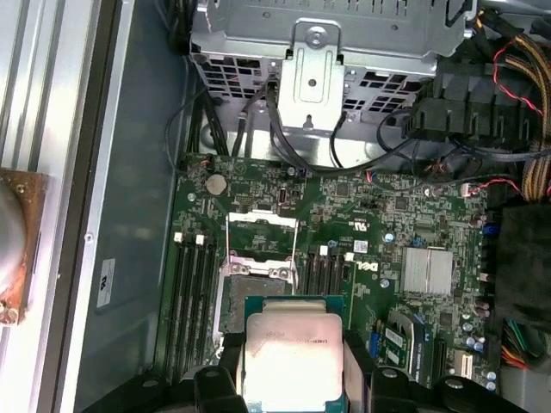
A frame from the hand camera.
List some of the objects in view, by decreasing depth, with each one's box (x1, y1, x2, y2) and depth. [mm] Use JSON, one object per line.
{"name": "black cable", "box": [232, 83, 266, 157], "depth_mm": 356}
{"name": "black cable", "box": [329, 112, 347, 168], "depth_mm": 341}
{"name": "black RAM slot", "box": [168, 239, 195, 383], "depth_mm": 328}
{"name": "black RAM slot", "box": [174, 246, 199, 382], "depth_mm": 326}
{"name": "black RAM slot", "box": [195, 243, 216, 365], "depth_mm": 325}
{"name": "black RAM slot", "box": [301, 253, 316, 294], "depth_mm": 324}
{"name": "black RAM slot", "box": [319, 256, 332, 295], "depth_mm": 323}
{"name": "black RAM slot", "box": [181, 246, 206, 375], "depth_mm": 322}
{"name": "green motherboard", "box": [154, 155, 498, 386], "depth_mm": 322}
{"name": "black RAM slot", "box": [330, 255, 344, 295], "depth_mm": 321}
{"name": "black cable", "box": [164, 88, 206, 174], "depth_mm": 320}
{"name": "black plastic part", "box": [496, 204, 551, 331], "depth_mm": 270}
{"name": "black plastic part", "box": [404, 60, 539, 150], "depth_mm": 263}
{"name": "metal bracket", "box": [278, 22, 345, 134], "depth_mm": 259}
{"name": "black cable", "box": [449, 135, 551, 163], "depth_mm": 253}

